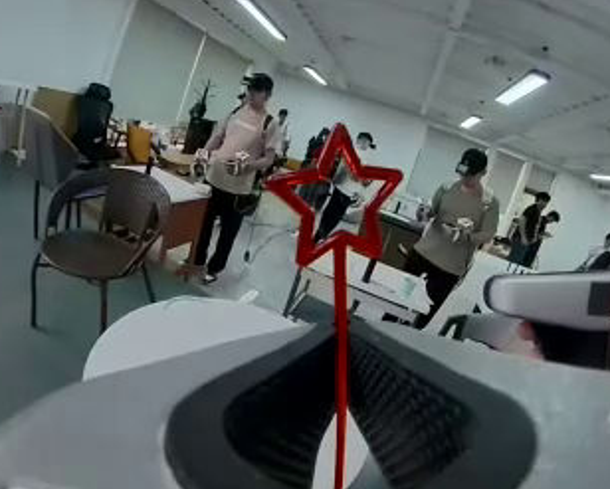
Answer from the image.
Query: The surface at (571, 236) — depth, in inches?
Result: 161.2 inches
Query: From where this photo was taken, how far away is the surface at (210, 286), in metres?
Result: 2.509 metres
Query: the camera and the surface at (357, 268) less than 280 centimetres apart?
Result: yes
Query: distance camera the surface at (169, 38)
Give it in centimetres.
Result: 392.8 centimetres
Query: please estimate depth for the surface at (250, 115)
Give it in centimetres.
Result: 217.2 centimetres
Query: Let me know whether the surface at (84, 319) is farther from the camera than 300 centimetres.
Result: no
